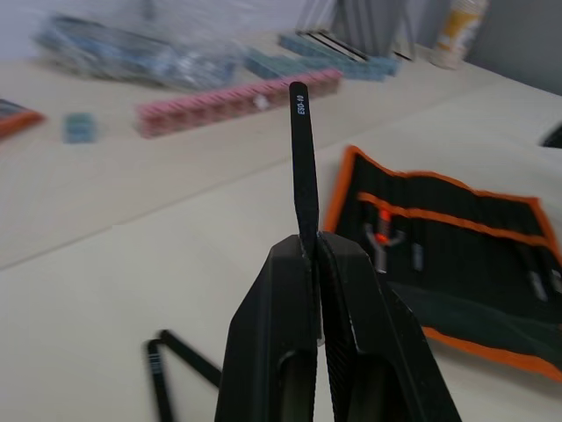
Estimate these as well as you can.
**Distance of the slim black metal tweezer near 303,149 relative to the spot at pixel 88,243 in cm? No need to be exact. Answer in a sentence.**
The spot at pixel 88,243 and the slim black metal tweezer near 303,149 sit about 21 cm from each other.

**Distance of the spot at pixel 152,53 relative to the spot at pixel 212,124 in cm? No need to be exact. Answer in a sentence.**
The spot at pixel 212,124 and the spot at pixel 152,53 sit about 14 cm from each other.

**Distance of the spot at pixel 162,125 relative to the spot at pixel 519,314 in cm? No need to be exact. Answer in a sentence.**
The spot at pixel 519,314 and the spot at pixel 162,125 sit about 36 cm from each other.

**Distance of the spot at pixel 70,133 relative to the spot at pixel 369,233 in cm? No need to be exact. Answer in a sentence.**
The spot at pixel 369,233 and the spot at pixel 70,133 sit about 31 cm from each other.

